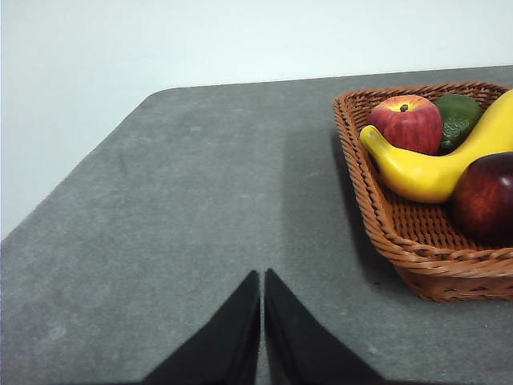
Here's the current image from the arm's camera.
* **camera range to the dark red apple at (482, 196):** 254 mm.
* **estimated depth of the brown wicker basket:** 198 mm.
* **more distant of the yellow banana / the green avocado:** The green avocado.
